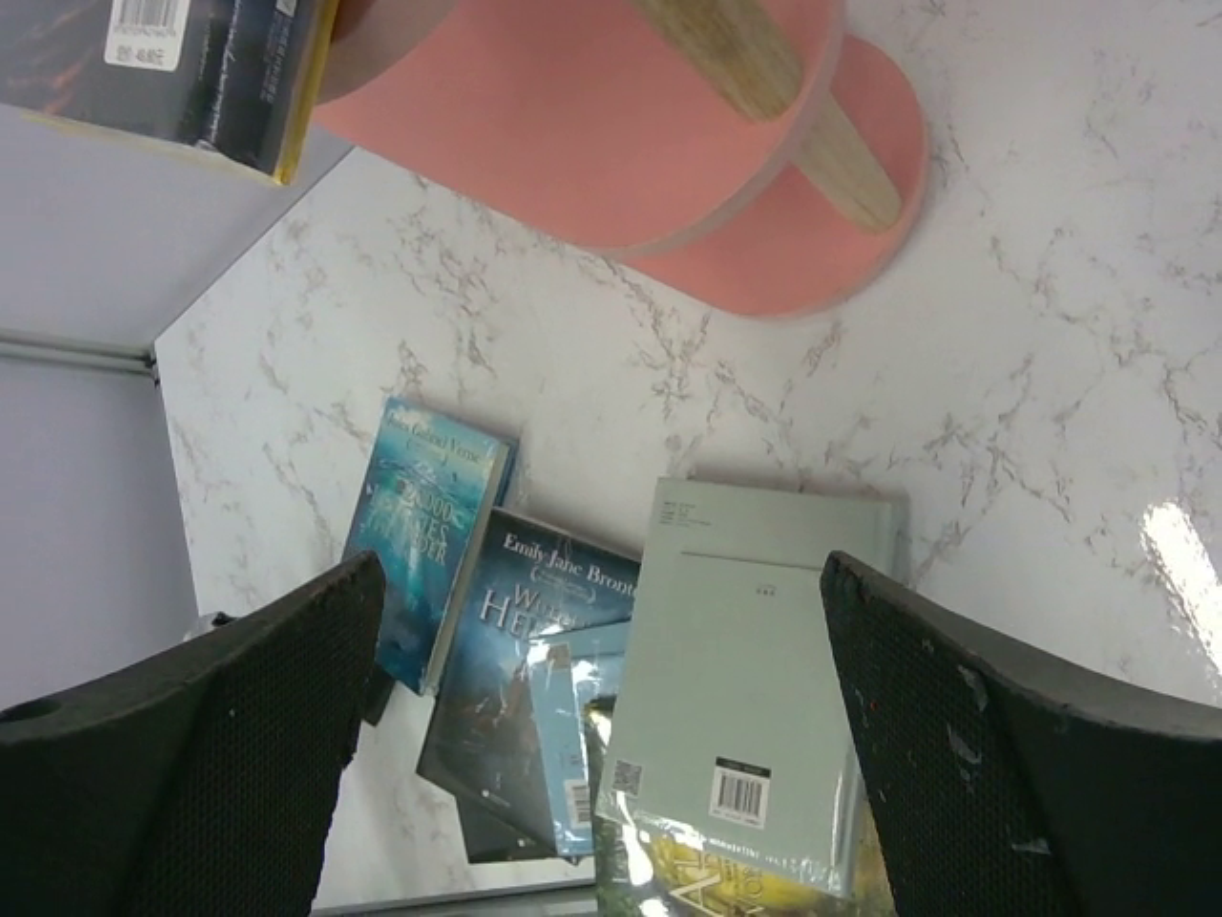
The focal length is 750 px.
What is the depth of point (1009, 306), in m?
0.419
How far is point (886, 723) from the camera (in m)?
0.112
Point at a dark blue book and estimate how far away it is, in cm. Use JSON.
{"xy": [541, 581], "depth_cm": 54.9}
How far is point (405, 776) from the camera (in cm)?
67.6
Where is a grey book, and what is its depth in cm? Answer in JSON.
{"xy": [732, 759], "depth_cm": 43.2}
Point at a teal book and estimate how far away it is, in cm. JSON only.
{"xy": [575, 669], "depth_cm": 51.8}
